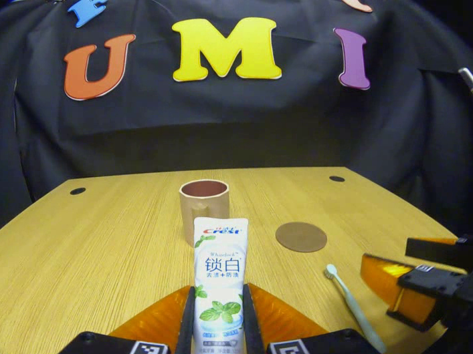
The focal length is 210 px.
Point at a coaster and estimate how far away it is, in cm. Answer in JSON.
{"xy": [301, 236], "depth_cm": 32.6}
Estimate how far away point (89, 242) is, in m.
0.315
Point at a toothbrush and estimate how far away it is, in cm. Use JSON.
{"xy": [354, 306], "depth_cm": 18.0}
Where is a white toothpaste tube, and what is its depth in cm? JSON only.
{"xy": [219, 291], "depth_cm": 12.2}
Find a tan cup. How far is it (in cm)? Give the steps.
Location: (203, 206)
Opposite edges: (181, 214), (228, 207)
Apparent size = sqrt((228 - 181)^2 + (214 - 207)^2) = 48 px
True size ≈ 6.8 cm
Depth = focal length * true size / apparent size = 210 * 6.8 / 48 = 29.8 cm
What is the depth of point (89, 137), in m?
0.597
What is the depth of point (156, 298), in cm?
22.1
